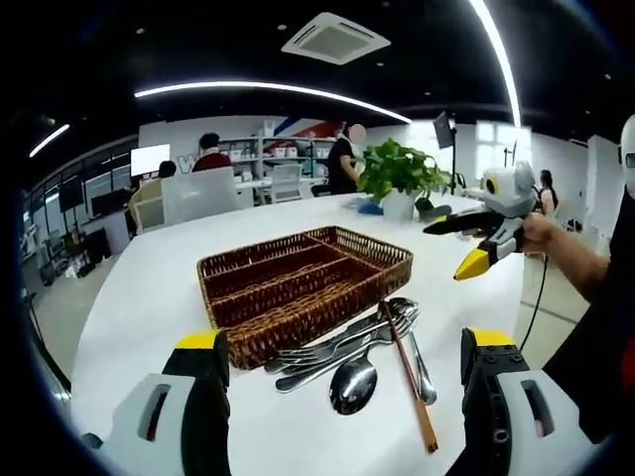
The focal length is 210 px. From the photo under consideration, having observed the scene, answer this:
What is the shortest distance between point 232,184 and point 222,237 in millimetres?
561

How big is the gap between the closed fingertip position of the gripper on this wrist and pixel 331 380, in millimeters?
112

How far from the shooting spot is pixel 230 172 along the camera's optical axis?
103.9 cm

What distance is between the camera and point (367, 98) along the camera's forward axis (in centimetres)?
375.2

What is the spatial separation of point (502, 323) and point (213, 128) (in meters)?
4.794

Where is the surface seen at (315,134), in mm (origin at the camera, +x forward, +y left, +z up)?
(4693, 449, 2690)

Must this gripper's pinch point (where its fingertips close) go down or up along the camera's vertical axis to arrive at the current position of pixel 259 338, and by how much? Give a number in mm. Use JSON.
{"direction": "down", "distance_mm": 51}

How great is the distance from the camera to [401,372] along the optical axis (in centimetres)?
19.5

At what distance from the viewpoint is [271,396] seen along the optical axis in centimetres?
16.7

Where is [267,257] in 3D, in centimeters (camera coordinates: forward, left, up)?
(44.5, 14.4, -3.1)

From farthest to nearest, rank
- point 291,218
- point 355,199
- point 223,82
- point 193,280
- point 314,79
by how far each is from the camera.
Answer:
point 314,79, point 223,82, point 355,199, point 291,218, point 193,280

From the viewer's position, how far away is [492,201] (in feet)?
0.799

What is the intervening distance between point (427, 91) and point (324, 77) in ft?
6.673

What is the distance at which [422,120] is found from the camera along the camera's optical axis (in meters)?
4.033

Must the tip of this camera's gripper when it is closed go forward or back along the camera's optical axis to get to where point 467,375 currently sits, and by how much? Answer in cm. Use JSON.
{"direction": "back", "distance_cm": 5.6}

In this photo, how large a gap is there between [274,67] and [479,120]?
4155 millimetres

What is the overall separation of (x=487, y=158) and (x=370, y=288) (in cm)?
472.0

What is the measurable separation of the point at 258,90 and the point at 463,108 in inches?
156.34

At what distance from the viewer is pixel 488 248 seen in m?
0.199

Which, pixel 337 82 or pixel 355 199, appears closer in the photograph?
pixel 355 199

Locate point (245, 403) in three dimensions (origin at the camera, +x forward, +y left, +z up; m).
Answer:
(0.153, 0.089, -0.162)

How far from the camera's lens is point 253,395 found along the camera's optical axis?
0.164 metres

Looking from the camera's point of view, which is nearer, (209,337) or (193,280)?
(209,337)

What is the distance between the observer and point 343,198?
4.361 feet

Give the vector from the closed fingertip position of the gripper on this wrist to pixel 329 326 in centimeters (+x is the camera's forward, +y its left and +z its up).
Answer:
(14.1, 0.2, -6.1)

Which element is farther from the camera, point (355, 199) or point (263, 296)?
point (355, 199)

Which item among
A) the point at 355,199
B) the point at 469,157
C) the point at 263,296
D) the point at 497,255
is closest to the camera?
the point at 497,255
